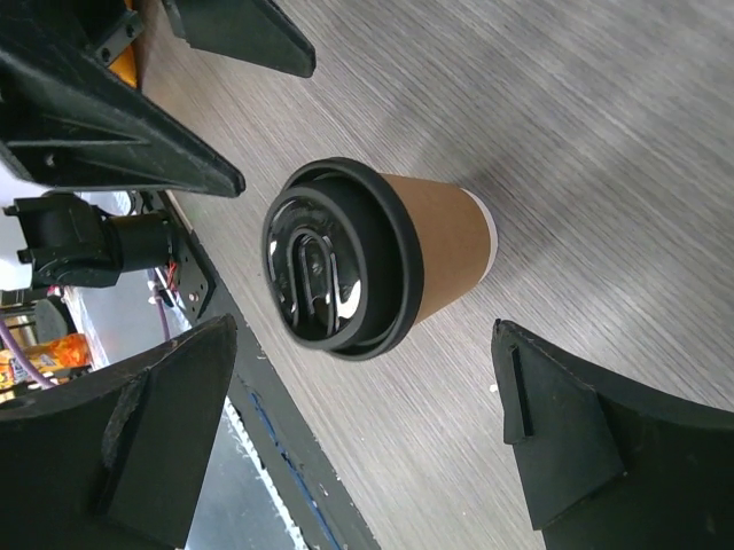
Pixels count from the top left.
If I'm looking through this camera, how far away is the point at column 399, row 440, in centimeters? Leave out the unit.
32.3

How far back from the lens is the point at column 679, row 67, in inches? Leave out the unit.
6.9

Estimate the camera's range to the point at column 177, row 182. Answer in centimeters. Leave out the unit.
17.9

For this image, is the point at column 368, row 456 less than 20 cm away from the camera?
no

